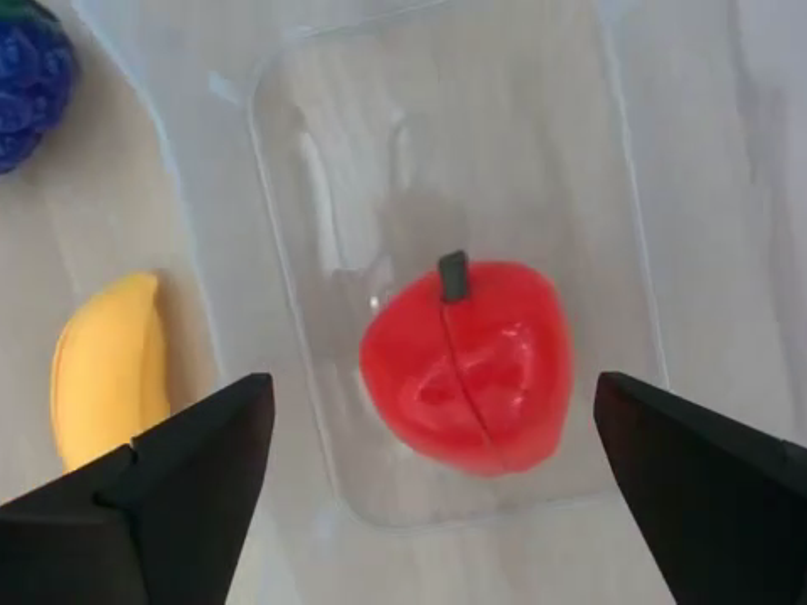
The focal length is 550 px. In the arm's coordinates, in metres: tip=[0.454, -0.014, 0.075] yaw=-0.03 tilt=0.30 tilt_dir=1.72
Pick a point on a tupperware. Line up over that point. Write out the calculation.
Tupperware: at (283, 167)
Spot straight below the gripper: (438, 382)
Error right in the image ~ -0.050 m
Error up in the image ~ 0.062 m
Image right, in the arm's axes = (cos(yaw), sin(yaw)) = (cos(-0.03), sin(-0.03)) = (1.000, -0.030)
Image up, in the arm's axes = (-sin(yaw), cos(yaw)) = (0.030, 1.000)
Move = error right * image right + error up * image up = -0.050 * (1.000, -0.030) + 0.062 * (0.030, 1.000) = (-0.048, 0.064) m
New position = tip + move = (0.454, -0.014) + (-0.048, 0.064) = (0.406, 0.050) m
Distance to move = sqrt((-0.048)**2 + 0.064**2) = 0.080 m
Lined up to begin with (within 0.02 m)? 0.080 >= 0.02, so no
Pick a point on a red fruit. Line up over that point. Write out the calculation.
Red fruit: at (469, 364)
Spot straight below the gripper: (438, 382)
Error right in the image ~ 0.008 m
Error up in the image ~ 0.004 m
Image right, in the arm's axes = (cos(yaw), sin(yaw)) = (cos(-0.03), sin(-0.03)) = (1.000, -0.030)
Image up, in the arm's axes = (-sin(yaw), cos(yaw)) = (0.030, 1.000)
Move = error right * image right + error up * image up = 0.008 * (1.000, -0.030) + 0.004 * (0.030, 1.000) = (0.008, 0.004) m
New position = tip + move = (0.454, -0.014) + (0.008, 0.004) = (0.462, -0.010) m
Distance to move = sqrt(0.008**2 + 0.004**2) = 0.009 m
Lined up to begin with (within 0.02 m)? 0.009 < 0.02, so yes
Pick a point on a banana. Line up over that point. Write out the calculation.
Banana: at (110, 364)
Spot straight below the gripper: (438, 382)
Error right in the image ~ -0.095 m
Error up in the image ~ -0.001 m
Image right, in the arm's axes = (cos(yaw), sin(yaw)) = (cos(-0.03), sin(-0.03)) = (1.000, -0.030)
Image up, in the arm's axes = (-sin(yaw), cos(yaw)) = (0.030, 1.000)
Move = error right * image right + error up * image up = -0.095 * (1.000, -0.030) + (-0.001) * (0.030, 1.000) = (-0.095, 0.002) m
New position = tip + move = (0.454, -0.014) + (-0.095, 0.002) = (0.359, -0.012) m
Distance to move = sqrt((-0.095)**2 + 0.002**2) = 0.095 m
Lined up to begin with (within 0.02 m)? 0.095 >= 0.02, so no
